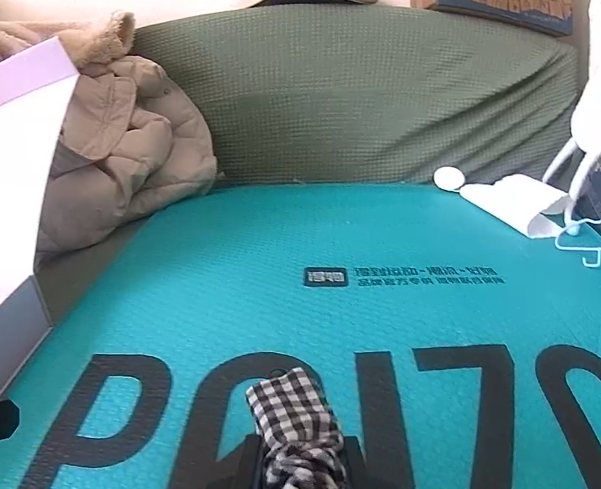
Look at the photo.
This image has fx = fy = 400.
camera depth of the white pouch at <516, 202>	48.7 centimeters.
less depth (the green sofa at <366, 105> vs the spot at <471, 386>)	The spot at <471, 386>.
Euclidean the white pouch at <516, 202>–the green sofa at <366, 105>	31.0 centimeters.
the spot at <362, 488> range from camera	7.8 centimeters.
depth of the spot at <171, 470>	18.3 centimeters.
camera range to the spot at <503, 40>	60.3 centimeters.
the spot at <207, 100> z-depth	67.3 centimeters.
